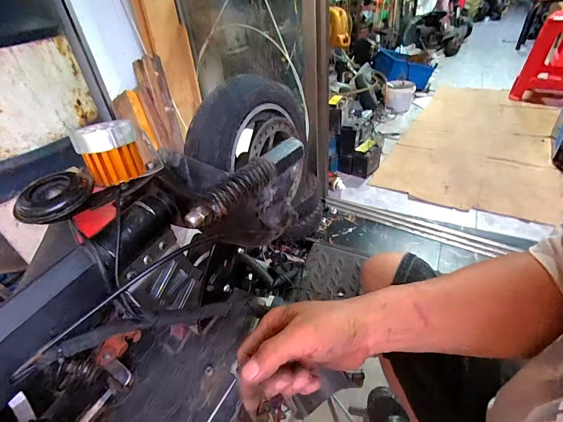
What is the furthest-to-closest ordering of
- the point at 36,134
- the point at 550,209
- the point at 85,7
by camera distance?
1. the point at 550,209
2. the point at 85,7
3. the point at 36,134

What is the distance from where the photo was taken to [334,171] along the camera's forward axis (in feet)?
4.663

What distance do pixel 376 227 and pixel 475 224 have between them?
1.169ft

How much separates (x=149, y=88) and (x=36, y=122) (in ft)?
1.430

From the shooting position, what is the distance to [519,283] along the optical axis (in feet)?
1.040

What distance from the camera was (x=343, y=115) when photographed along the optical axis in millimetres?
1348

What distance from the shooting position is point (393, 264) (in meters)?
0.569

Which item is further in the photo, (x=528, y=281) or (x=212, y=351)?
(x=212, y=351)

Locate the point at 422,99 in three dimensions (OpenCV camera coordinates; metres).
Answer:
(1.002, -0.793, 2.214)

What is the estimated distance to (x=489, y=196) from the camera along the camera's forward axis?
1.260 meters

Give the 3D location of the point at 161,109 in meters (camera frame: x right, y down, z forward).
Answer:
(-0.447, -0.377, 1.162)

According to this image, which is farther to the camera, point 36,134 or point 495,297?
point 36,134

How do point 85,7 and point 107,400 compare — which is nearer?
point 107,400

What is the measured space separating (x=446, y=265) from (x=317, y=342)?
88.5 cm

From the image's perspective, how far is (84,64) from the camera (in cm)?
104.9

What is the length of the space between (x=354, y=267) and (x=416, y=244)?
241 mm

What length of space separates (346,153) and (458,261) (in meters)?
0.631

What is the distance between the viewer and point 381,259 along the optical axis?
0.581m

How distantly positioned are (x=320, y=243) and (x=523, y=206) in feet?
2.619

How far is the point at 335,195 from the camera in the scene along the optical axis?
134.7 centimetres

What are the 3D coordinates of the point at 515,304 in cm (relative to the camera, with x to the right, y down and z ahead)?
(23.4, 9.4, 31.3)

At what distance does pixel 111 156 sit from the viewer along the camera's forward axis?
0.283 m

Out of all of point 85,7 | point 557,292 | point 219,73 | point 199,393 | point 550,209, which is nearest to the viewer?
point 557,292
